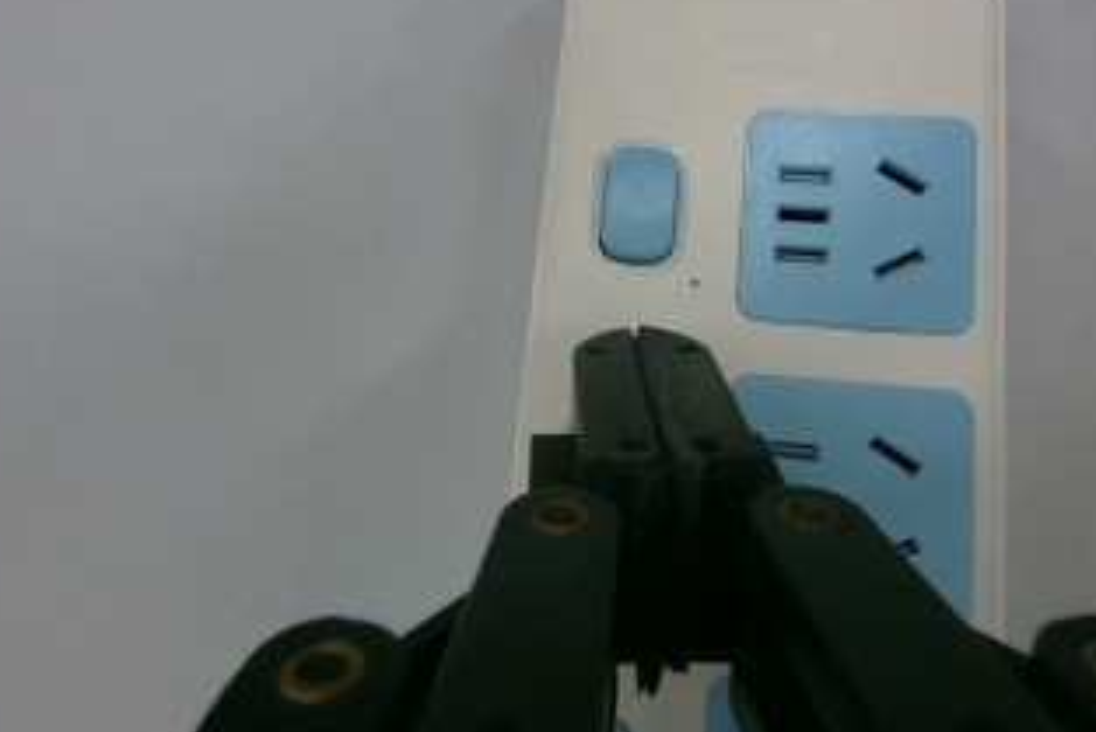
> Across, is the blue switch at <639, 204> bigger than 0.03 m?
No.
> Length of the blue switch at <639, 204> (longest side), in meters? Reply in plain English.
The longest measurement of the blue switch at <639, 204> is around 0.019 m.
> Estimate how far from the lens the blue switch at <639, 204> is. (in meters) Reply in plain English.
The camera sees the blue switch at <639, 204> at a depth of 0.121 m.
